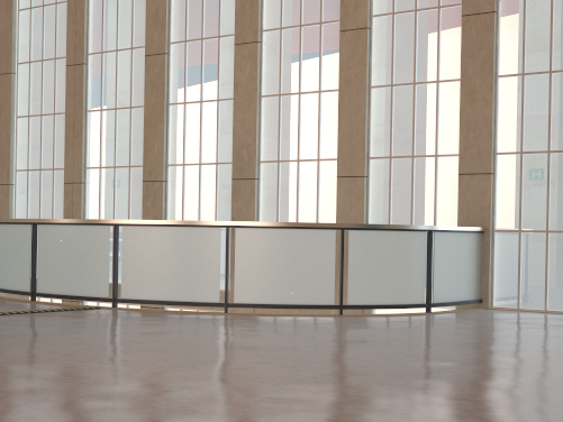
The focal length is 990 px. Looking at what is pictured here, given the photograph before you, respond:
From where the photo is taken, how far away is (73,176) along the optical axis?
97.4ft

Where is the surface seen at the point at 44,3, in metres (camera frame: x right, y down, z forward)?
(-7.25, -6.34, 30.94)

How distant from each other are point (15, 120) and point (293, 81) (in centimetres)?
1097

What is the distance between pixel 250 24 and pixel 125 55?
473 cm

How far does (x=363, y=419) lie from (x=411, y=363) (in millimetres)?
3846

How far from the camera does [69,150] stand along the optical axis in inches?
1175

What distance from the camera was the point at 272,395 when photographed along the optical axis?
942 centimetres

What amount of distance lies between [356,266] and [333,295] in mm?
725

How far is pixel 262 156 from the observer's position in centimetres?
2550

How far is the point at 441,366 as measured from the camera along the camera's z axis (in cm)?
1173

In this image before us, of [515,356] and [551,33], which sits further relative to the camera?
[551,33]

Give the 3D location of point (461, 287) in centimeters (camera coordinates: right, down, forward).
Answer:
(377, 162, 2069)

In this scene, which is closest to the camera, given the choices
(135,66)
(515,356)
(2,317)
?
(515,356)

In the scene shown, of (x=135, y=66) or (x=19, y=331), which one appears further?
(x=135, y=66)

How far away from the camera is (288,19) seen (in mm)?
25123

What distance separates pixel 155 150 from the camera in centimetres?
2764

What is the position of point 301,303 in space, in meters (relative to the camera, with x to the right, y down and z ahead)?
(0.39, 1.76, 18.80)

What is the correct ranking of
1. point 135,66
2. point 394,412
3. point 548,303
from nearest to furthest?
point 394,412
point 548,303
point 135,66

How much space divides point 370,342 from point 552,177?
8263 millimetres

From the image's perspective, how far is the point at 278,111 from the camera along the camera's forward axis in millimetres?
25235

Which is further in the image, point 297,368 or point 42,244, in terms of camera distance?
point 42,244

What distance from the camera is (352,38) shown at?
77.9ft

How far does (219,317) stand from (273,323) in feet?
5.13
